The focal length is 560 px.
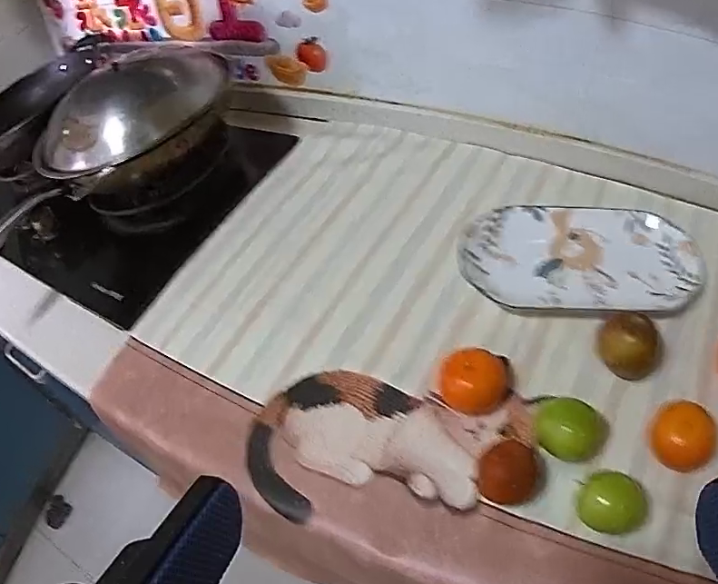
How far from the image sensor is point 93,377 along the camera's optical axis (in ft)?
2.046

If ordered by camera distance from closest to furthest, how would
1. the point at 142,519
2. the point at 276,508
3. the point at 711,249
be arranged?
the point at 276,508, the point at 711,249, the point at 142,519

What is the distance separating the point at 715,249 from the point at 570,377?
0.276m

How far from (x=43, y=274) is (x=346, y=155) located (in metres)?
0.508

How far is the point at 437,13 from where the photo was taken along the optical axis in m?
0.655

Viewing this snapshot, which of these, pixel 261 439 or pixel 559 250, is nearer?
pixel 261 439

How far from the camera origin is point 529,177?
71.2 centimetres

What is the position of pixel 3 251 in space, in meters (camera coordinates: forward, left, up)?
(0.841, 0.640, 0.077)

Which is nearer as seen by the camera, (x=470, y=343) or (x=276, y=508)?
(x=276, y=508)

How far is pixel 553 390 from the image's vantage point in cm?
50.5

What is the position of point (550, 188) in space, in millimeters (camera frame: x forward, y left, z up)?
(694, -249, 139)

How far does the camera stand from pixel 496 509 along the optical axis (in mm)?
441

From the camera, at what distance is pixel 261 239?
72.3 cm

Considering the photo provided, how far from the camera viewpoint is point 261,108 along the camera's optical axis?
94.0 cm

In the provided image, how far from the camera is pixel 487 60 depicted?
2.200ft

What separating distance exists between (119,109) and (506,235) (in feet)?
1.736

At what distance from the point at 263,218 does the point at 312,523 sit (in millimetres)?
424

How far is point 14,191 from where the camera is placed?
948mm

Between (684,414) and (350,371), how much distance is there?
1.072 ft

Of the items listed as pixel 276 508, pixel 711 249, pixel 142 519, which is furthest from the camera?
pixel 142 519

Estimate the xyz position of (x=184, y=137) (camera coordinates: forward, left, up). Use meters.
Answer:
(0.677, 0.230, 0.197)

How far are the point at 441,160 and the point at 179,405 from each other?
0.476 m

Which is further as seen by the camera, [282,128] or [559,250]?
[282,128]
